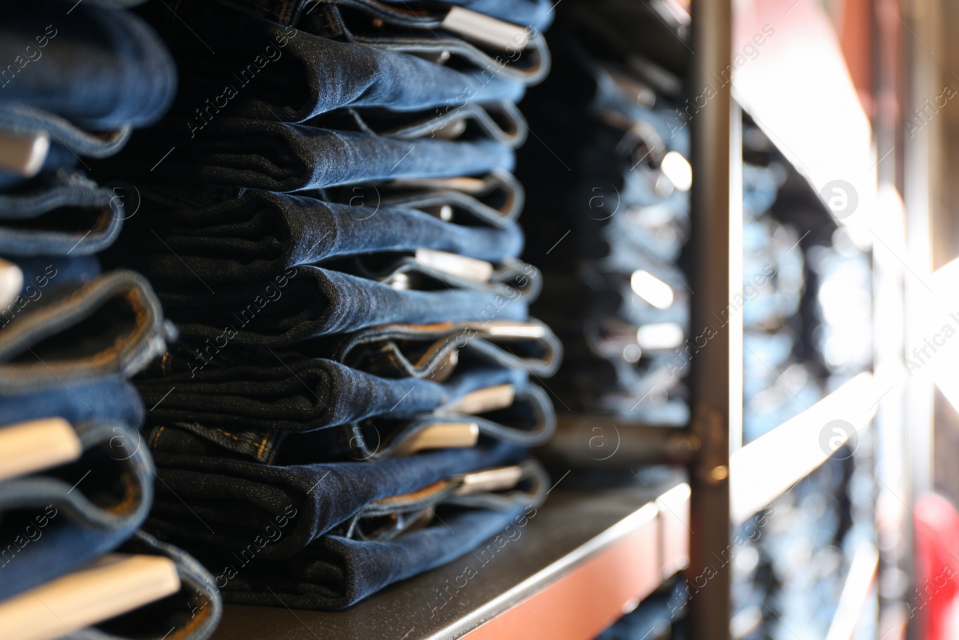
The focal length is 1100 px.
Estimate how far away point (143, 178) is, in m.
0.759
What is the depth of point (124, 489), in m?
0.576
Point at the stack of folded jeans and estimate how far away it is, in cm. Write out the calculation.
Position in the image: (615, 230)
Edges: (606, 3), (632, 417)
Apparent size = sqrt((632 - 606)**2 + (417 - 3)**2) = 415 px
True size ~ 45.3 cm
Depth = focal length * true size / apparent size = 1100 * 45.3 / 415 = 120.1 cm
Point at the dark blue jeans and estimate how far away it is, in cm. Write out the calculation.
Position in the image: (334, 414)
Edges: (150, 420), (552, 409)
Apparent size = sqrt((552 - 150)**2 + (420 - 409)**2) = 402 px
True size ~ 27.8 cm
Depth = focal length * true size / apparent size = 1100 * 27.8 / 402 = 76.1 cm
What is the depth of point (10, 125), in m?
0.541
